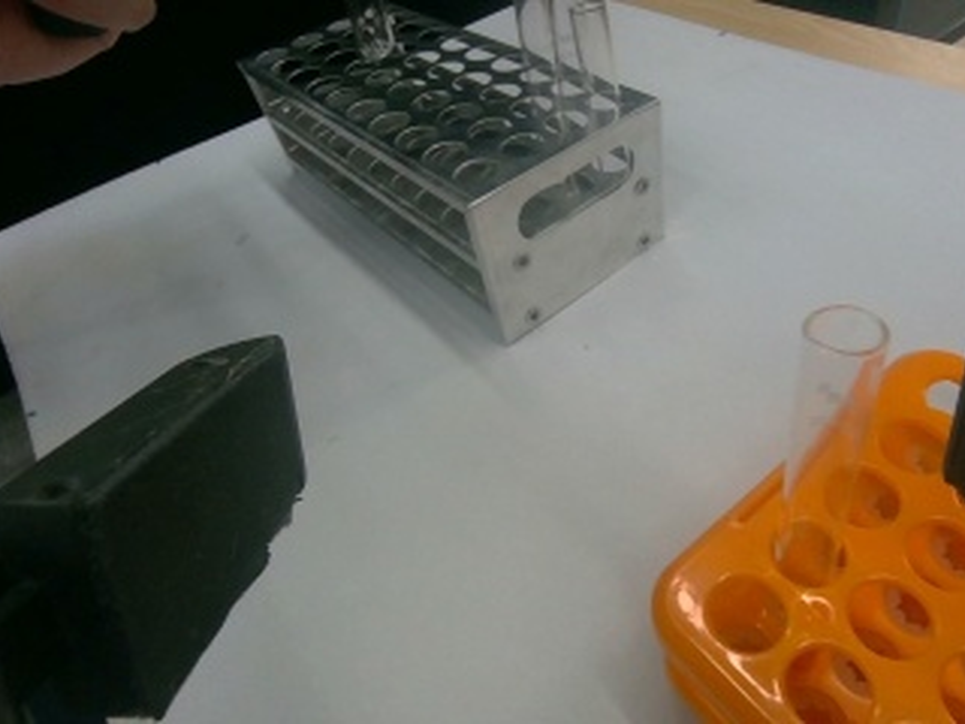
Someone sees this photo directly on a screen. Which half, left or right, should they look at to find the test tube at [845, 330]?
right

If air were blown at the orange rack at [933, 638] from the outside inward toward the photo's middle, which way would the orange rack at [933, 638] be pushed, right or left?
left

